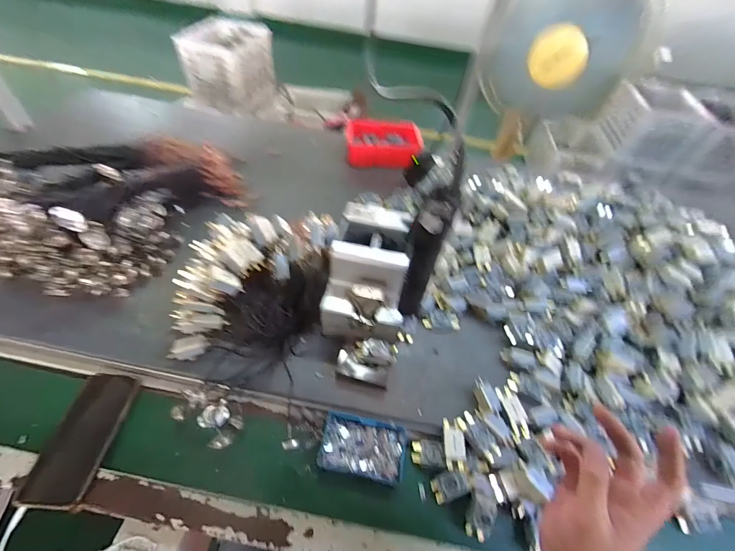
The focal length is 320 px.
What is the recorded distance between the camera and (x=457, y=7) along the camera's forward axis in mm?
1404

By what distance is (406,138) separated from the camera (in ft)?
2.963

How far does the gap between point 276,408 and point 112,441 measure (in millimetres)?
214

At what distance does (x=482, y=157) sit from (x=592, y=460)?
45.31 inches

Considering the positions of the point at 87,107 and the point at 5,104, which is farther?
the point at 87,107

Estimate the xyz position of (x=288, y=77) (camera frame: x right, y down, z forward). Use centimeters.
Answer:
(-52.5, -131.1, 214.3)

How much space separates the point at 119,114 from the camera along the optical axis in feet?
3.602

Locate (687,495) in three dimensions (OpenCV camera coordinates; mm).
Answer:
(428, 295, 434)

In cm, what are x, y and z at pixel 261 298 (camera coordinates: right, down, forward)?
(-16.3, 3.6, 50.1)

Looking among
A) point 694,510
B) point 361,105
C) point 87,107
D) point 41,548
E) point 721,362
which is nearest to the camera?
point 694,510

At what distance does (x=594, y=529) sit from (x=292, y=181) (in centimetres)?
80.1

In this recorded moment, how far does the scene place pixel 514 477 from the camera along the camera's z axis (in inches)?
16.94

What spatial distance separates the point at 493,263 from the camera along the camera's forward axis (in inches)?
23.85

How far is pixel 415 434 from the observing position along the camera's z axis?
1.547 ft

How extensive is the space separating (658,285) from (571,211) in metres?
0.187

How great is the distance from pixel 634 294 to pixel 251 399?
656 mm

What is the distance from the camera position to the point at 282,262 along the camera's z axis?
1.644 feet

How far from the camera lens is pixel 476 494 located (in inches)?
16.57

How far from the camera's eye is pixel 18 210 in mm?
475

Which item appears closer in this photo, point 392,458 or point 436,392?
point 392,458

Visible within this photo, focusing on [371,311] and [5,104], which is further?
[5,104]

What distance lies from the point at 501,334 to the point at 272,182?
61.6 centimetres

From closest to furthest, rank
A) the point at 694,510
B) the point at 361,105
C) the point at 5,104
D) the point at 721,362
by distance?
the point at 694,510 → the point at 721,362 → the point at 5,104 → the point at 361,105
